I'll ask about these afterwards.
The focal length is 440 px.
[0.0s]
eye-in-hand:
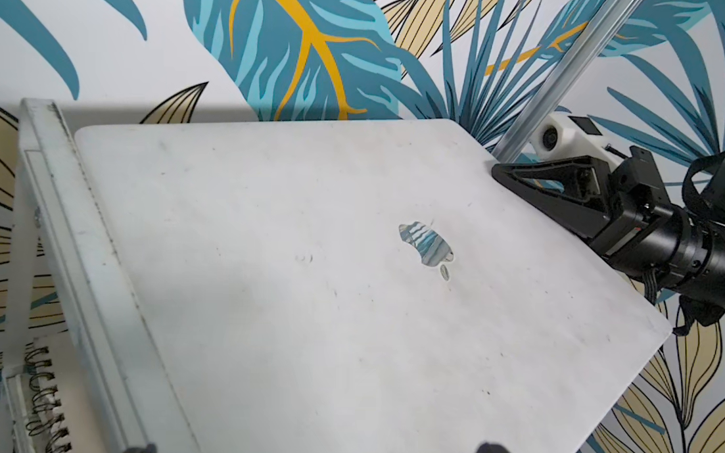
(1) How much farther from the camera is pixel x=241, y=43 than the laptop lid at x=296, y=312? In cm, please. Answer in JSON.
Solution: {"result_cm": 14.6}
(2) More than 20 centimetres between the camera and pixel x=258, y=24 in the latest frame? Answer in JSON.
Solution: {"result": true}
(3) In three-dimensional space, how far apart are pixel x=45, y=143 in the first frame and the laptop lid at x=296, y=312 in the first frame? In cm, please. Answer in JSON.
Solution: {"result_cm": 13.0}
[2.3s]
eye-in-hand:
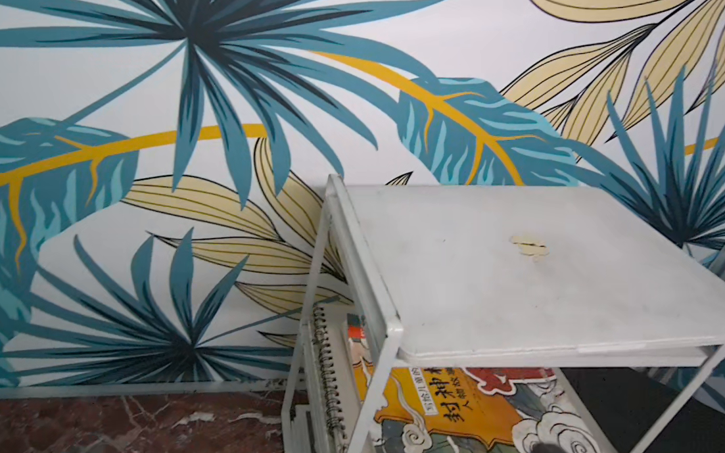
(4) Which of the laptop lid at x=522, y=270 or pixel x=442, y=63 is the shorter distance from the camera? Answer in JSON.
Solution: {"result": "laptop lid at x=522, y=270"}
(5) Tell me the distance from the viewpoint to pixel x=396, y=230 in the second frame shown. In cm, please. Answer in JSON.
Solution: {"result_cm": 39.8}
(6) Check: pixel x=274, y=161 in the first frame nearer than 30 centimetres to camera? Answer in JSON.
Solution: {"result": true}
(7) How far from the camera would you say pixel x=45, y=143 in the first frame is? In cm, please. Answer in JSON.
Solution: {"result_cm": 17.8}
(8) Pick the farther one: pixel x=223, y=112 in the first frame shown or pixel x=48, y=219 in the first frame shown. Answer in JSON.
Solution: {"result": "pixel x=223, y=112 in the first frame shown"}
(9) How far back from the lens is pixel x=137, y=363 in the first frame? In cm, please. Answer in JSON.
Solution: {"result_cm": 13.5}
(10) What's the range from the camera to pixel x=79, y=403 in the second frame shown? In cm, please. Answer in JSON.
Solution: {"result_cm": 56.3}
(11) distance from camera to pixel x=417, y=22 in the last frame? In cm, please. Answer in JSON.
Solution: {"result_cm": 49.1}
